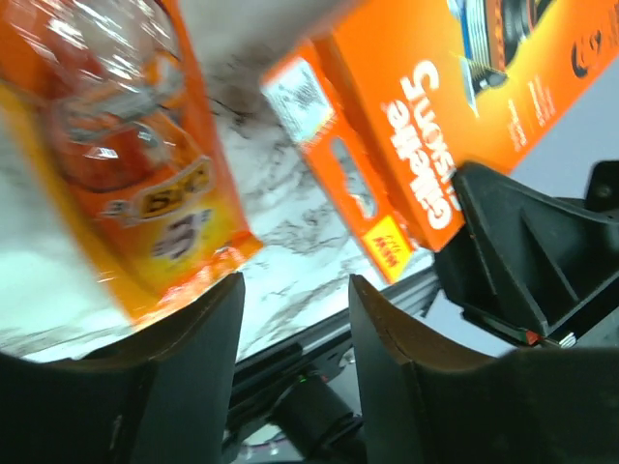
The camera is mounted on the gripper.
Q1. At what distance from the camera does the point at (338, 190) appear?
A1. The estimated depth of the point at (338, 190) from the camera is 13.3 cm.

Q2. i need the depth for the point at (330, 116)
A2. The z-distance from the camera to the point at (330, 116) is 12.4 cm.

Q3. Is the point at (599, 223) further back in the scene than the point at (280, 391)? Answer yes or no.
A3. no

Q4. Would you say the point at (115, 444) lies more than 3 cm from where the camera is? Answer yes or no.
A4. yes

Q5. Of the point at (413, 214) and the point at (191, 391), which is a longer way from the camera?
A5. Seen from the camera, of the point at (413, 214) and the point at (191, 391) the further one is the point at (413, 214).

Q6. how far apart the point at (115, 444) and the point at (413, 214)
A6. The Euclidean distance from the point at (115, 444) to the point at (413, 214) measures 12.2 cm.

